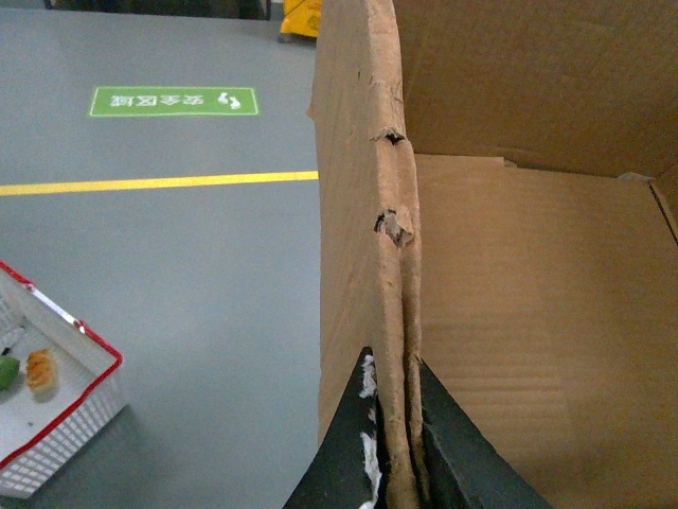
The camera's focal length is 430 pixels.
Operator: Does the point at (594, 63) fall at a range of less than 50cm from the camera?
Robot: Yes
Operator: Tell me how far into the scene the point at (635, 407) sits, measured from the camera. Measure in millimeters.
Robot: 279mm
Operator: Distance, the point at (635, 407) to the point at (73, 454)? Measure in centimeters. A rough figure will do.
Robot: 108cm
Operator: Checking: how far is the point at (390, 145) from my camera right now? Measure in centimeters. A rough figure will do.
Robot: 10cm
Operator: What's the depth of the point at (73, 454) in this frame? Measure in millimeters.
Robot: 939mm
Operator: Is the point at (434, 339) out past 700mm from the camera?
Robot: No
